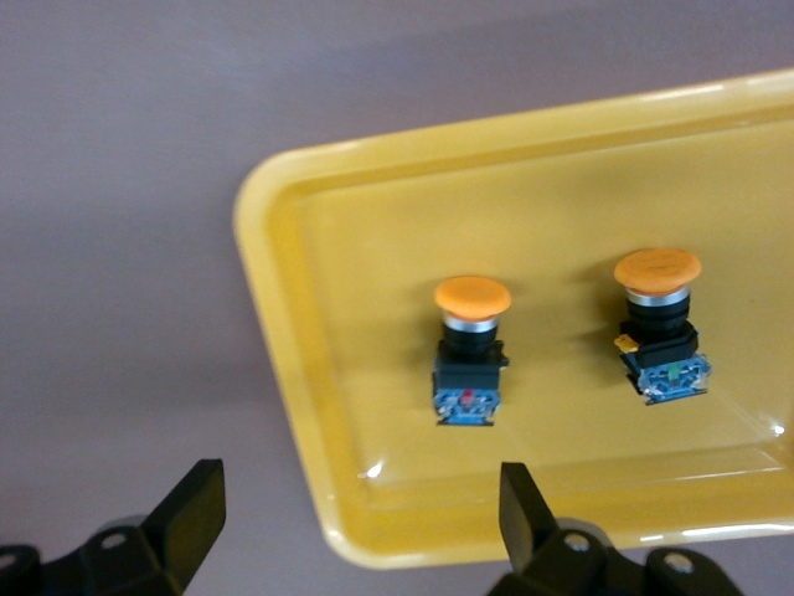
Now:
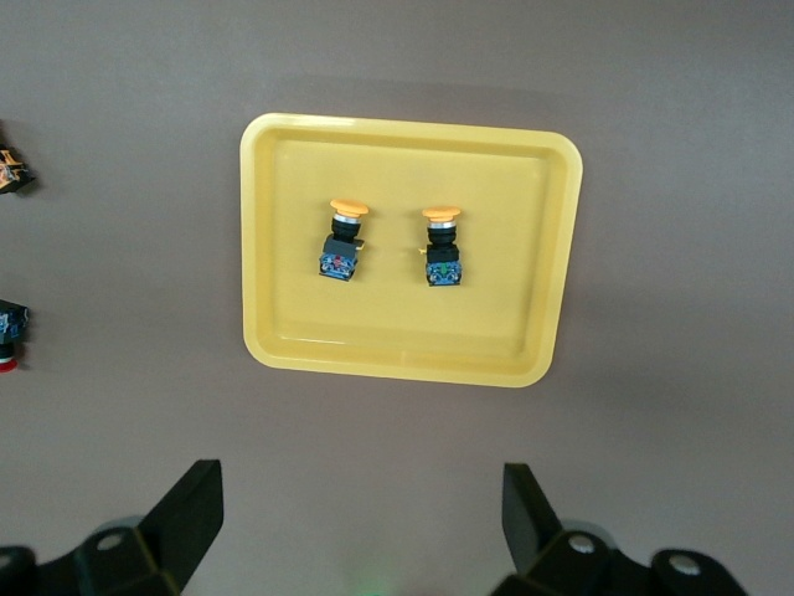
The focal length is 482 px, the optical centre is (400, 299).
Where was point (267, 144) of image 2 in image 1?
[287, 212]
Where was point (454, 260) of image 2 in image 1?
[693, 352]
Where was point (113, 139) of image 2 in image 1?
[11, 260]
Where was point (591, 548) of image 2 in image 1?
on the gripper
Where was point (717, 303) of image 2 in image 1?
out of view
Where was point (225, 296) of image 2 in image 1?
[275, 466]
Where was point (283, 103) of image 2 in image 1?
[298, 121]
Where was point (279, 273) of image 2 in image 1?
[359, 418]
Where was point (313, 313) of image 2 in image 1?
[428, 465]
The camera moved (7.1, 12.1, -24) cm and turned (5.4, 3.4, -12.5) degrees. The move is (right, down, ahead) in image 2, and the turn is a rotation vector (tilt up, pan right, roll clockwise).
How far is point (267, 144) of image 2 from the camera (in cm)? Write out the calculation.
Match in image 1: (287, 212)
Lens distortion: small
With the camera's turn undone = (287, 212) rotated by (-5.4, -3.4, 12.5) degrees = (275, 232)
Disparity in y = 232 - 144 = 88 px
Pixels from centre = 232 - 299 = -67 px
Depth = (focal length × move down - pixels from centre × move ahead) / disparity = (482 × 12.1 - (-67) × (-24)) / 88 = (5832.2 - 1608) / 88 = 4224.2 / 88 = 48.0 cm
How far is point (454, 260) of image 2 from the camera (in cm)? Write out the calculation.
Match in image 1: (693, 352)
Lens distortion: small
With the camera's turn undone = (693, 352) rotated by (-5.4, -3.4, 12.5) degrees = (638, 455)
Disparity in y = 455 - 260 = 195 px
Pixels from centre = 455 - 299 = 156 px
Depth = (focal length × move down - pixels from centre × move ahead) / disparity = (482 × 12.1 - 156 × (-24)) / 195 = (5832.2 - (-3744)) / 195 = 9576.2 / 195 = 49.1 cm
